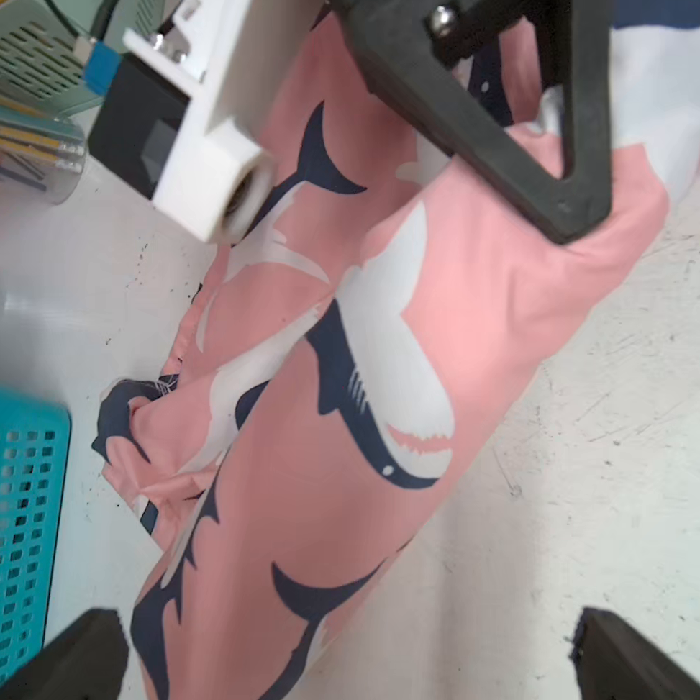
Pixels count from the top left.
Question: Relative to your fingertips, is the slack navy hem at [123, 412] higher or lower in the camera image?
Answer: higher

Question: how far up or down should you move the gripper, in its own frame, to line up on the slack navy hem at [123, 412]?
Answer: down: 6.1 cm

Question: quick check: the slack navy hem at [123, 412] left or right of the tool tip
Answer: left

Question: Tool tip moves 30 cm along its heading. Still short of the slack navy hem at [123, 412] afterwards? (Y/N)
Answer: N

